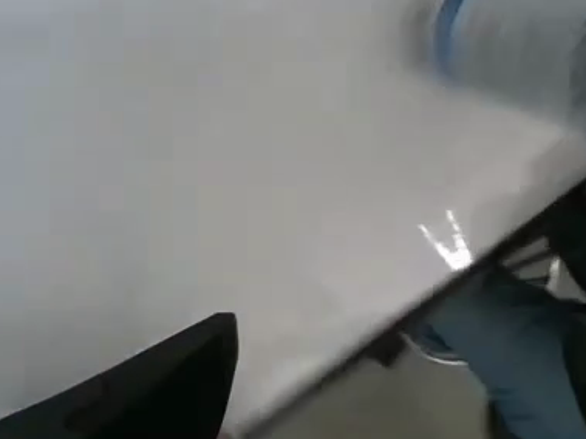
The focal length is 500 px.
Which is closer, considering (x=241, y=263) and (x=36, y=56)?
(x=36, y=56)

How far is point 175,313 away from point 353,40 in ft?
0.604

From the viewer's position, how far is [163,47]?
0.245 m

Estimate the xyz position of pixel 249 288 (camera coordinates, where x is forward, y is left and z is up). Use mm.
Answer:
(308, 25, -42)

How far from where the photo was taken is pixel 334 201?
29.8 cm

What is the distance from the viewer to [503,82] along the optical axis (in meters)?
0.190

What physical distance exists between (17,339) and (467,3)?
0.944 feet

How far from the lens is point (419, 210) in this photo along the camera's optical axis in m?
0.314

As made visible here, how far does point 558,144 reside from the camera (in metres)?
0.318

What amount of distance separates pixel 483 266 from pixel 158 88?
9.53 inches

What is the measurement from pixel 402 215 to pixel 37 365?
0.231 m

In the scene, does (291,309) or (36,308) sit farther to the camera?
(291,309)

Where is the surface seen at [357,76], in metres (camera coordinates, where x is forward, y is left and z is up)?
(0.270, -0.036, 0.076)

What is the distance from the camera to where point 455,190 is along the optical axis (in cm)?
31.4

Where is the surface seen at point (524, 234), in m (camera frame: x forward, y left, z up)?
(0.341, -0.166, -0.010)

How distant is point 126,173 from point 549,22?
20.3 centimetres

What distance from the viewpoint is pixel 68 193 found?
26.3 centimetres

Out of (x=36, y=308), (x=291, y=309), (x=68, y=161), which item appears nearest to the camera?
(x=68, y=161)

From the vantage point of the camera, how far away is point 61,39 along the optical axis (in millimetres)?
235

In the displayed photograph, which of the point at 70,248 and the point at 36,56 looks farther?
the point at 70,248

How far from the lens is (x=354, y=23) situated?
25.9 cm

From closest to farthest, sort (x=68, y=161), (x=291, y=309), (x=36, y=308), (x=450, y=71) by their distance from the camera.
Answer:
(x=450, y=71) → (x=68, y=161) → (x=36, y=308) → (x=291, y=309)

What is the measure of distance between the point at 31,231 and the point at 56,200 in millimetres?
21
